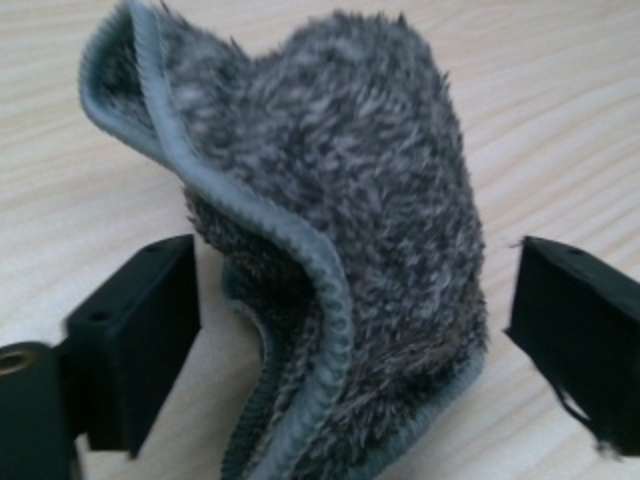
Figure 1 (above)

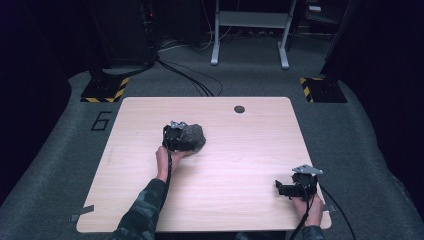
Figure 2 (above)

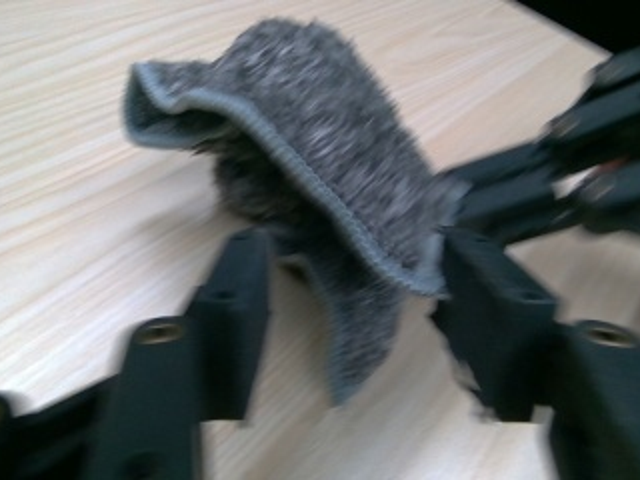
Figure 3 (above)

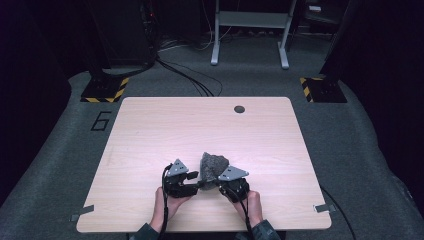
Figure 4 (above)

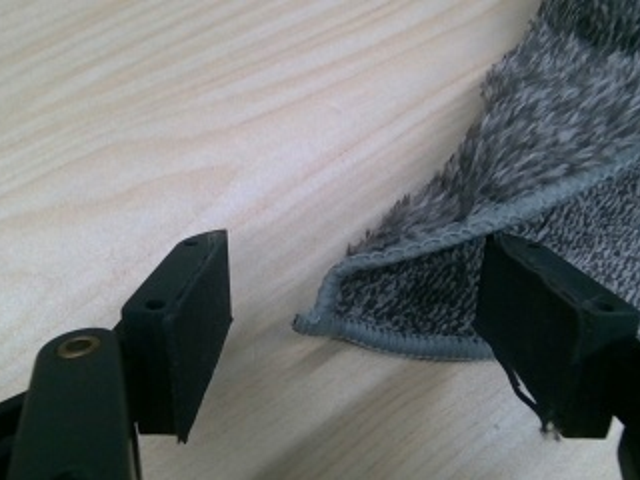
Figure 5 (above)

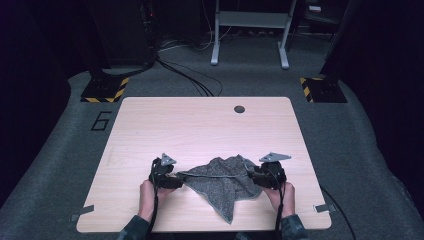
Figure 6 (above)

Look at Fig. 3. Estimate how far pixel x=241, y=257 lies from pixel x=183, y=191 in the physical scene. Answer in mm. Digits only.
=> 121
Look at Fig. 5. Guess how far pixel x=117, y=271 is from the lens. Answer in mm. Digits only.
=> 118
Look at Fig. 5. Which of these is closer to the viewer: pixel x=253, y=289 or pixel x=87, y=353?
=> pixel x=87, y=353
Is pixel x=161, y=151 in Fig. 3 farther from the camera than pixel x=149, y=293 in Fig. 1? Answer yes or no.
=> Yes.
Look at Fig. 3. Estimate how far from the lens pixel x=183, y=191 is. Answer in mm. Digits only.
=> 194
